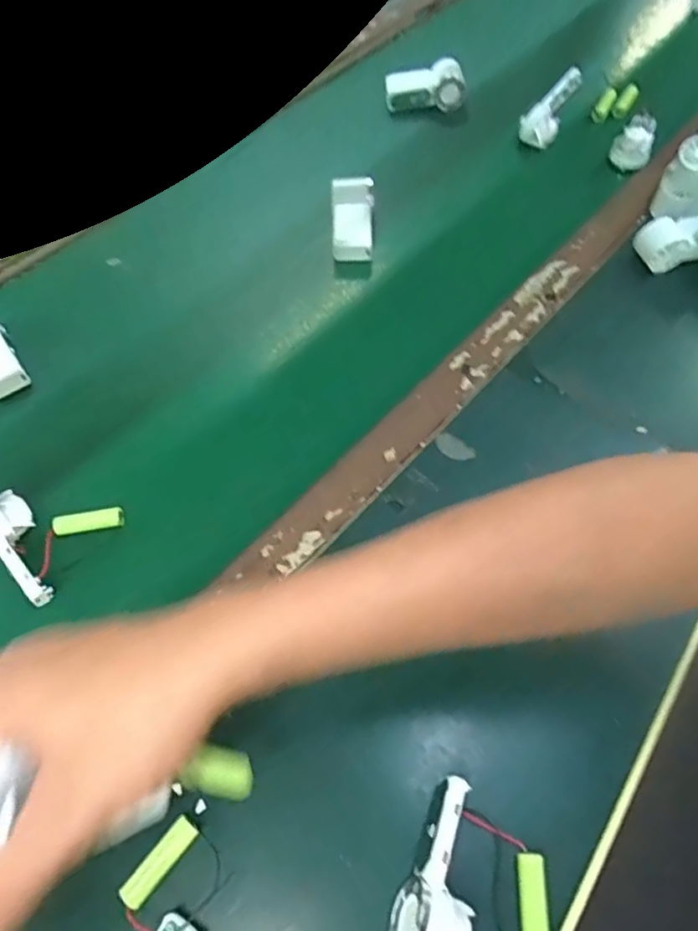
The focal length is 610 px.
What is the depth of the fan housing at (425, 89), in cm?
76.9
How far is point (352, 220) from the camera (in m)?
0.617
